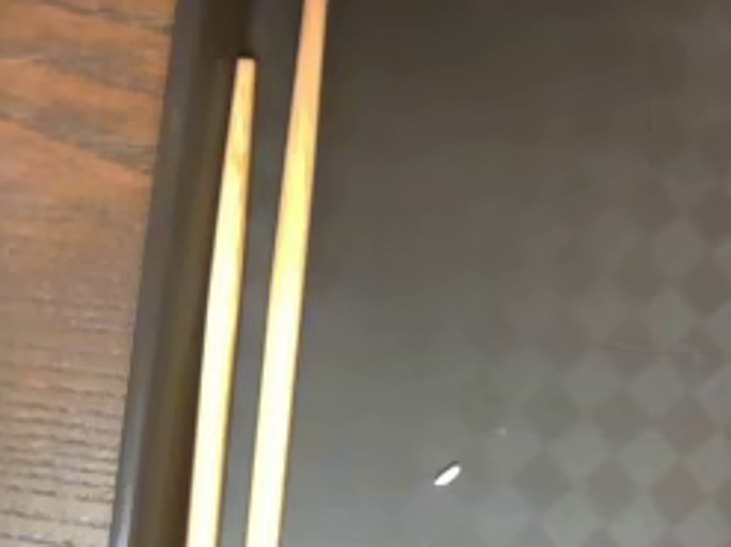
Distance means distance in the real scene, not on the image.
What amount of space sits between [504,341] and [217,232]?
2.84 inches

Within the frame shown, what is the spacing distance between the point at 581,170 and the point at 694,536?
0.318 ft

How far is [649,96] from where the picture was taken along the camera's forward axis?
232 millimetres

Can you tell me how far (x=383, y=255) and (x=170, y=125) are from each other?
0.186 ft

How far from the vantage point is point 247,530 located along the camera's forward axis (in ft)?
0.748

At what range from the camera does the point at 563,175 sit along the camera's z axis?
231 millimetres

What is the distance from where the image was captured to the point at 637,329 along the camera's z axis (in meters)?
0.232

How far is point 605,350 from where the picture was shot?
232mm

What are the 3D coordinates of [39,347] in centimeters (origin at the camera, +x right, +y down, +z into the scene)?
(-7.3, 1.7, 22.7)

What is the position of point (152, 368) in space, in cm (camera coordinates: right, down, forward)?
(-4.8, 2.2, 22.5)

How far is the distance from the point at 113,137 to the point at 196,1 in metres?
0.036

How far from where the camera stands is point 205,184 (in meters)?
0.226

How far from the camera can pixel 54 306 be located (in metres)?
0.227

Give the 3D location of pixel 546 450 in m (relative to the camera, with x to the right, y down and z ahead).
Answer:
(0.045, 0.044, 0.232)

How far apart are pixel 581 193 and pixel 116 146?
0.359 feet

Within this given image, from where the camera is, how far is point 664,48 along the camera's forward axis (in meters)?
0.231

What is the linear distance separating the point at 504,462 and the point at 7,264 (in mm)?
124

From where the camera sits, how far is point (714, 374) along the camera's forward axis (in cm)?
23.4
